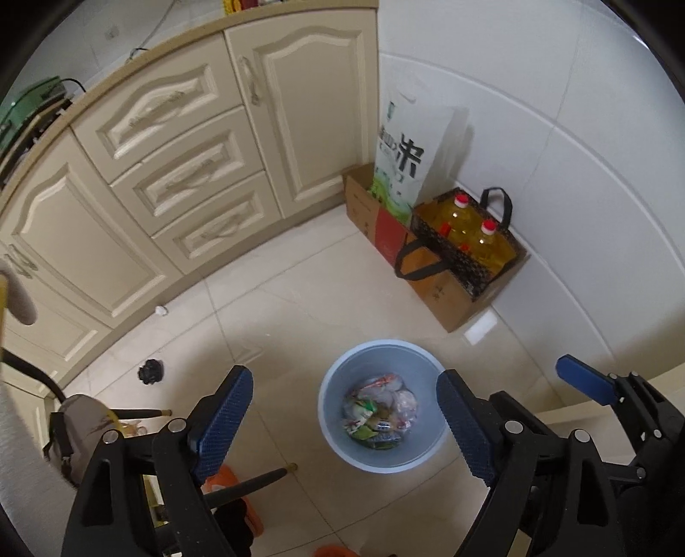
depth at point (x=305, y=279) ... 37.6 inches.
closer to viewer point (x=301, y=381) vs point (x=525, y=172) ... Point (x=525, y=172).
estimated 3D distance, point (x=525, y=172) to point (x=159, y=319) ... 50.6 inches.
3D distance between point (x=340, y=140) and point (x=305, y=279) ... 19.1 inches.
point (x=372, y=268) camera range ... 37.9 inches.
depth to point (x=159, y=319) ... 35.3 inches.
distance camera to point (x=319, y=133) ... 26.8 inches.
point (x=340, y=140) depth value ... 29.0 inches.
